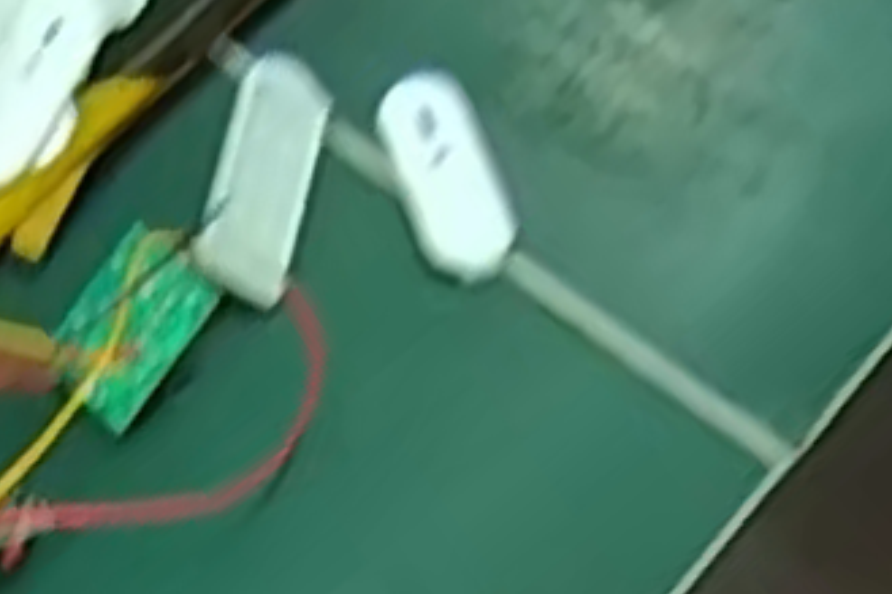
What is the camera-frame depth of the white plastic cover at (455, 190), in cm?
41.6
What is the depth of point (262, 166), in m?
0.411
